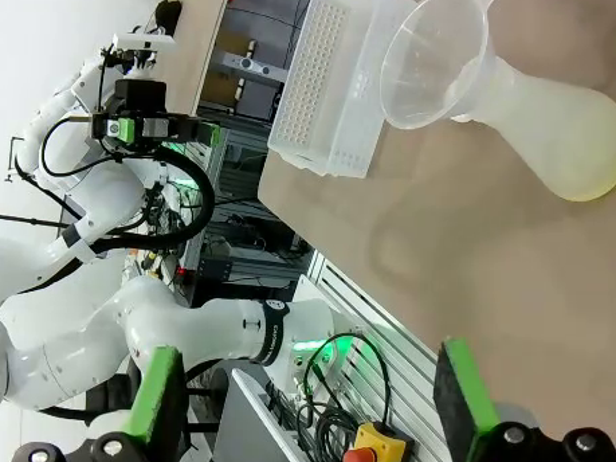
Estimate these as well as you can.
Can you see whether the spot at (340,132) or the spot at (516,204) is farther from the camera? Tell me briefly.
The spot at (340,132), I'd say.

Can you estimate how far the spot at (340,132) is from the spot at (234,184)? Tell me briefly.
Approximately 1857 millimeters.

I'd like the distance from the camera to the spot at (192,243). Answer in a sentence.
I'd estimate 1879 millimeters.

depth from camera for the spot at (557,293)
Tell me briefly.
409 millimeters.

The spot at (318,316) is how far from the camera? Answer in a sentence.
The camera is 922 millimeters from the spot at (318,316).

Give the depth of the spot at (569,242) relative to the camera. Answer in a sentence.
It's roughly 405 millimeters from the lens.

